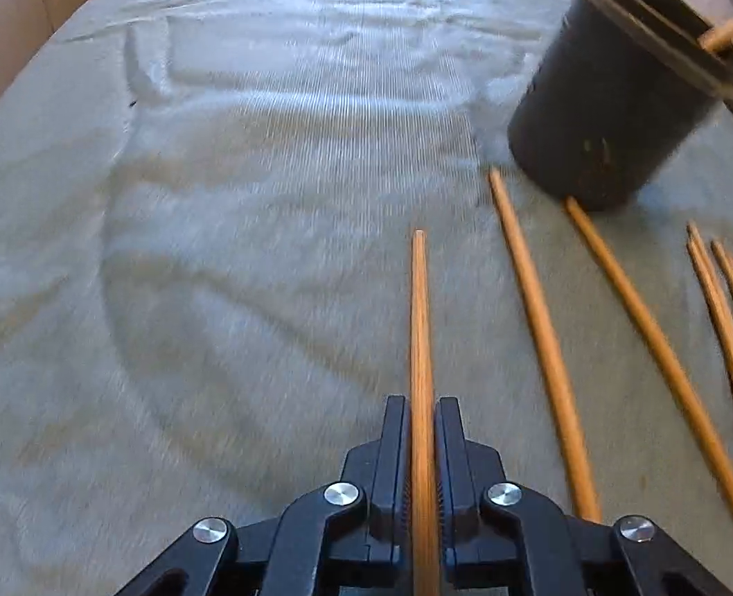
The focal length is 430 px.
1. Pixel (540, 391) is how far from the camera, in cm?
I'd estimate 14 centimeters.
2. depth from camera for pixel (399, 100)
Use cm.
20 centimeters.
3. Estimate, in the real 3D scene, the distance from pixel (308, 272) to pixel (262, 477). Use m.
My estimate is 0.07 meters.
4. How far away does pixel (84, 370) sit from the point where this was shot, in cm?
I'd estimate 12 centimeters.
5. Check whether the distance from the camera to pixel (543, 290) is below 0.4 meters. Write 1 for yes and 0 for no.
1
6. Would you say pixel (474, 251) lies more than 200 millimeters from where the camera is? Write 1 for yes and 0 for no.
0
